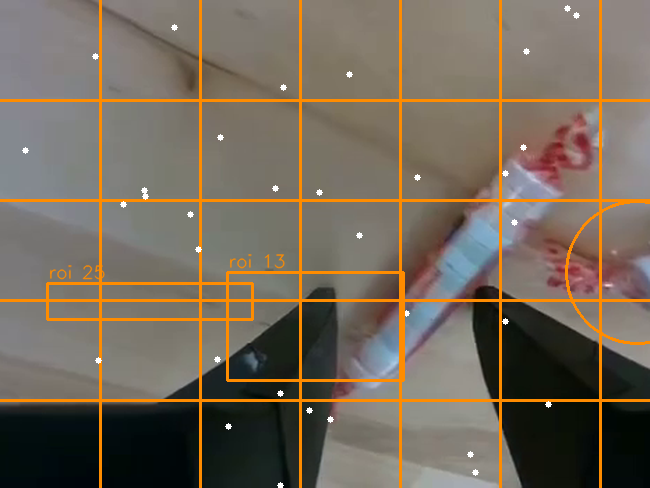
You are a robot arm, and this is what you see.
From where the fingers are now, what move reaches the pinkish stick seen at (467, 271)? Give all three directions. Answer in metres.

I'd say 0.009 m to the right, 0.015 m up and 0.010 m back.

